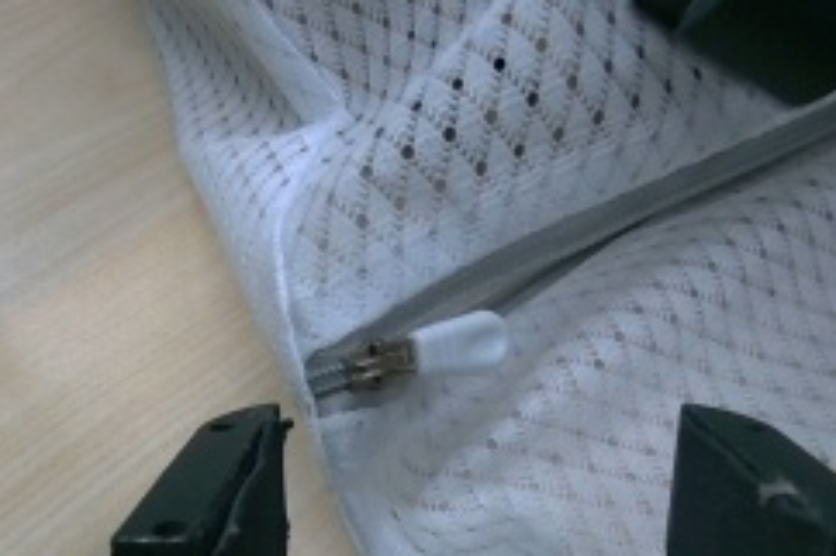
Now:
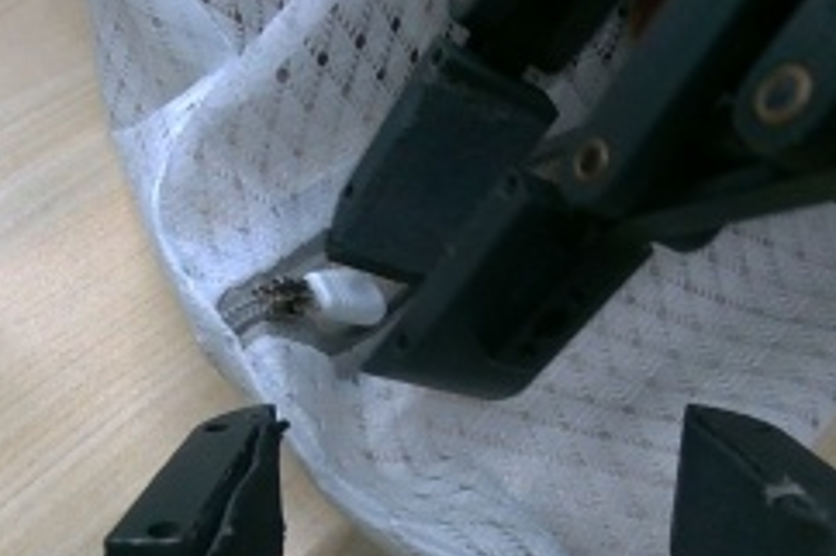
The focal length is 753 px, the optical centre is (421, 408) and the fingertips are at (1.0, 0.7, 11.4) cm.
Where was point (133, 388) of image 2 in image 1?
[159, 420]
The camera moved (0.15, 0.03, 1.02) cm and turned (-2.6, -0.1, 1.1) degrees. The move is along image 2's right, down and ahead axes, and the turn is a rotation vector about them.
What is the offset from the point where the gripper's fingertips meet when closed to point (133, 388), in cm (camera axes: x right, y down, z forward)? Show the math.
Match in image 1: (159, 420)
Lens distortion: small
With the camera's turn undone = (159, 420) rotated by (2.6, 0.1, -1.1) degrees = (160, 391)
Disparity in x = 160 - 133 = 27 px
Pixels from centre = 160 - 421 = -261 px
Depth = (focal length * move right - pixels from centre * move ahead) / disparity = (753 * 0.15 - (-261) * 1.02) / 27 = (112.95 - (-266.22)) / 27 = 379.17 / 27 = 14.0 cm
Right of the camera = (x - centre x) * depth / focal length = (133 - 421) * 14.0 / 753 = -5.4 cm
Down from the camera = (y - centre y) * depth / focal length = (388 - 408) * 14.0 / 753 = -0.4 cm
Offset = (right, down, depth) - fingertips = (-5.4, -0.4, 14.0) - (1.0, 0.7, 11.4) = (-6.4, -1.1, 2.6) cm
Is that point where the fingertips would close? no
